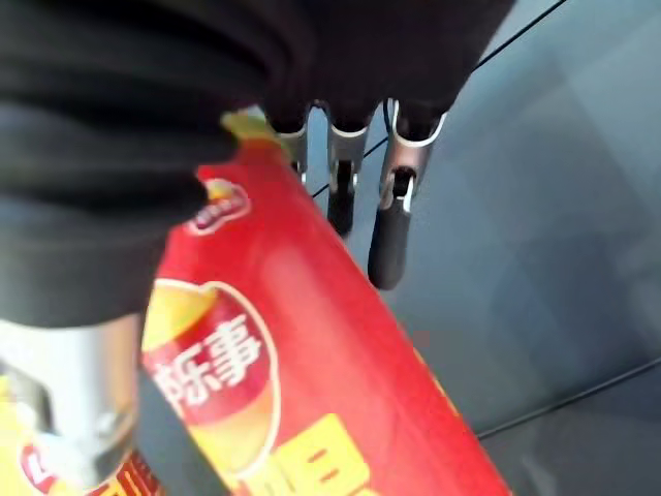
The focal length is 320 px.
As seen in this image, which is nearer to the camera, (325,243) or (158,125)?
(158,125)

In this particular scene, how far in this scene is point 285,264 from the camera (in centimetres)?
7.3

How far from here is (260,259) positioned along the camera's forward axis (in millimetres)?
72

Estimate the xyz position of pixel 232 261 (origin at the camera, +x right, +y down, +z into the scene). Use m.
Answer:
(-0.018, 0.000, 0.071)

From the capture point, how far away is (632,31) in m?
0.155

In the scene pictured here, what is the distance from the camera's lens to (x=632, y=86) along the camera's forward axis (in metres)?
0.159

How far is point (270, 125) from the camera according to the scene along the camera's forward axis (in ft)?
0.309

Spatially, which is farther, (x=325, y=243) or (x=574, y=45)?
(x=574, y=45)

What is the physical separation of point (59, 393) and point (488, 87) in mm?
218

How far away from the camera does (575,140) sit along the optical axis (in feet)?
0.561

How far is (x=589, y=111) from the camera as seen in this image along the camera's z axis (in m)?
0.167

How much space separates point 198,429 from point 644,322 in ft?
0.765

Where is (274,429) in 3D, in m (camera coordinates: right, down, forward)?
(-0.008, 0.034, 0.068)

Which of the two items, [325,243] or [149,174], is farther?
[325,243]

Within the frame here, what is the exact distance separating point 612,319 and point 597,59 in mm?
138

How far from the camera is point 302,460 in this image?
2.63 inches

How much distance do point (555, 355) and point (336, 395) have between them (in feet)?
0.622

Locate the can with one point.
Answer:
(310, 363)
